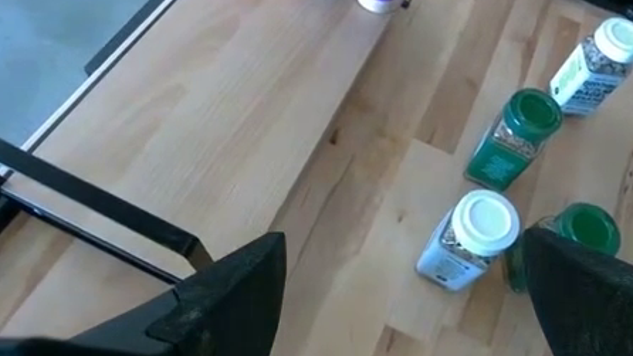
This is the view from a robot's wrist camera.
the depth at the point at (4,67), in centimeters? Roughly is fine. 143 cm
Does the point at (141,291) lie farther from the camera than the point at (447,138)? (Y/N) N
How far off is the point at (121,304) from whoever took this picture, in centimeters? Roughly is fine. 38 cm
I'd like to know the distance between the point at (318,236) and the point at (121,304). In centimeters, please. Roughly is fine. 17 cm
